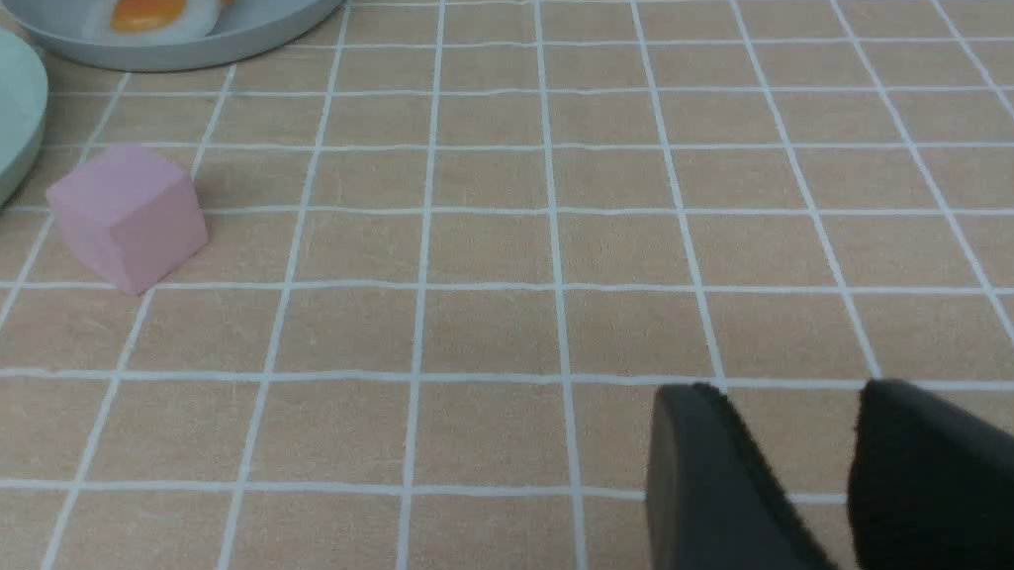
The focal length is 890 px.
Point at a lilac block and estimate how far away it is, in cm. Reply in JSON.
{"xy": [127, 212], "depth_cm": 29.8}
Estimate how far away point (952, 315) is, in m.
0.293
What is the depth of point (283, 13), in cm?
44.3
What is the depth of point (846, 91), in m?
0.386
